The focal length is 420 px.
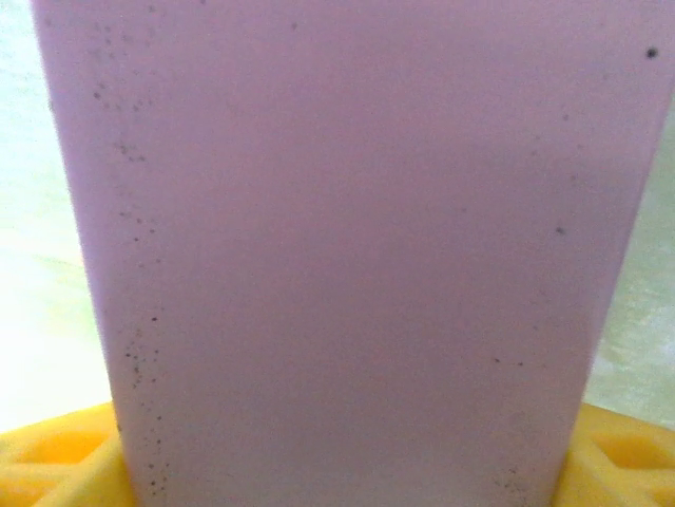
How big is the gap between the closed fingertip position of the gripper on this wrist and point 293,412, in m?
0.037

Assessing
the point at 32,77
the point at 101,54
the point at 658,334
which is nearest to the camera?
the point at 101,54

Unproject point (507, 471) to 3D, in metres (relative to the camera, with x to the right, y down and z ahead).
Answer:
(0.026, 0.033, 0.062)

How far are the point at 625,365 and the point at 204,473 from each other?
9.0 centimetres

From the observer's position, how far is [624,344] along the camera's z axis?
0.090 m

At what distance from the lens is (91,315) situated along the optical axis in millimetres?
85

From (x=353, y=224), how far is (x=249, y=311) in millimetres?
18

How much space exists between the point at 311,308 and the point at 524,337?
0.029 m

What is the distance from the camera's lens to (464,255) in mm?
52

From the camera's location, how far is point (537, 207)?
0.050 metres

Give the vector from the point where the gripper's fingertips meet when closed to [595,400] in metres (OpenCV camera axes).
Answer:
(0.059, 0.004, 0.000)

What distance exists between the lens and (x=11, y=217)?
0.077m

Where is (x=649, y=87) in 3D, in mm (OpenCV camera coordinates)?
(34, -18, 45)

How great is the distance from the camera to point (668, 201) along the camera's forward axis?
0.079 meters

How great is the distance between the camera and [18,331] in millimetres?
86

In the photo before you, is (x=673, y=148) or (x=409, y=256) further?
(x=673, y=148)

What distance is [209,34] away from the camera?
0.044 meters

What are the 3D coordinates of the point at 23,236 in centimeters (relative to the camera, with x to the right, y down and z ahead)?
(-6.0, -0.3, 7.9)

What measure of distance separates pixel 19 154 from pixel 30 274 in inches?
0.93

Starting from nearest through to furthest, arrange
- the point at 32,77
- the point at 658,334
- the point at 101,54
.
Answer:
the point at 101,54 < the point at 32,77 < the point at 658,334

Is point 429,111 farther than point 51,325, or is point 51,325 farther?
point 51,325

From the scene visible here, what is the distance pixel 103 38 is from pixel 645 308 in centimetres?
10.6

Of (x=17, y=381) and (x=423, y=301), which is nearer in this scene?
(x=423, y=301)

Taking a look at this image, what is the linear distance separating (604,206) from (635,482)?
0.130ft

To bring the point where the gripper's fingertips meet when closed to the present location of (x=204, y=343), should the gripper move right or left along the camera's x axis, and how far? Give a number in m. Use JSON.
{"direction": "left", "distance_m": 0.019}

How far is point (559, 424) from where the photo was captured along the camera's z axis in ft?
0.197
